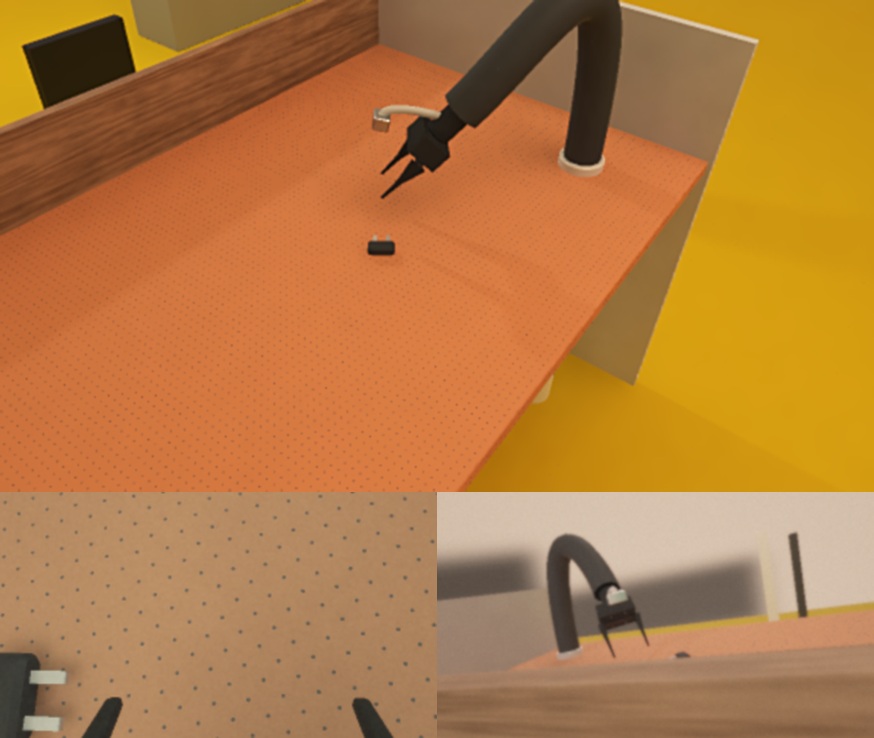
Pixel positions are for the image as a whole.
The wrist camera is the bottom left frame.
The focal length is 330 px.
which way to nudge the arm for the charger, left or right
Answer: Left.
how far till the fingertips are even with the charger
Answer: 3.1 cm.
